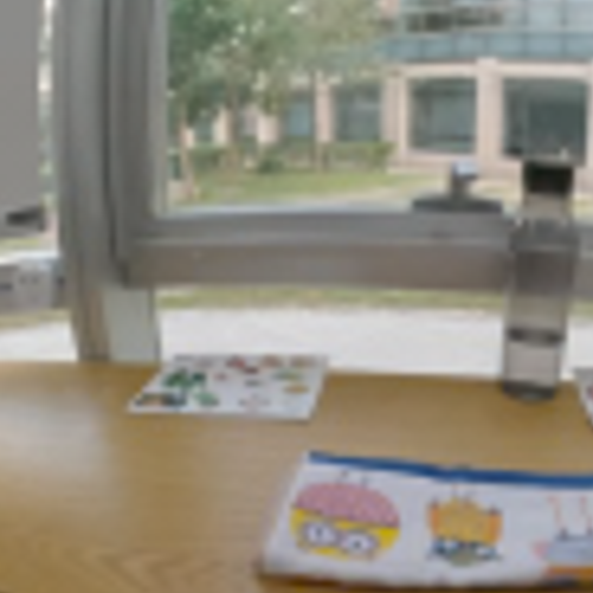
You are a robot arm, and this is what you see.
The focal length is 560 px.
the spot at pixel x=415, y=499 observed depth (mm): 374
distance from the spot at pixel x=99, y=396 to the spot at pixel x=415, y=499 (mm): 376
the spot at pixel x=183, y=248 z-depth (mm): 690
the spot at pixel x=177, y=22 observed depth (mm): 625
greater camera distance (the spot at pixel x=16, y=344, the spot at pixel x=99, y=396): spot at pixel x=16, y=344
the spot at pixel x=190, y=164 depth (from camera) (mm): 703
